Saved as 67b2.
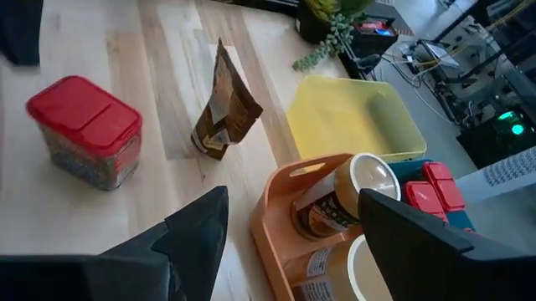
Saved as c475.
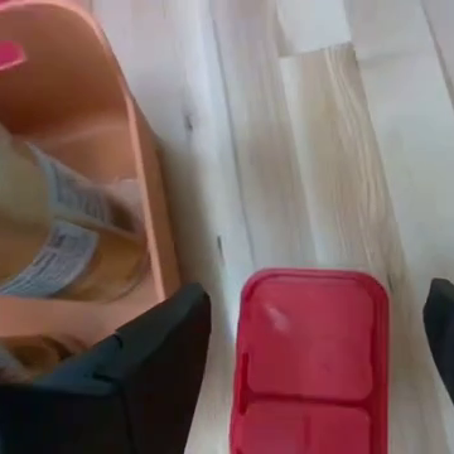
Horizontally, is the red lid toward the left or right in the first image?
Left.
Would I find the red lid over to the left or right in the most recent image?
Right.
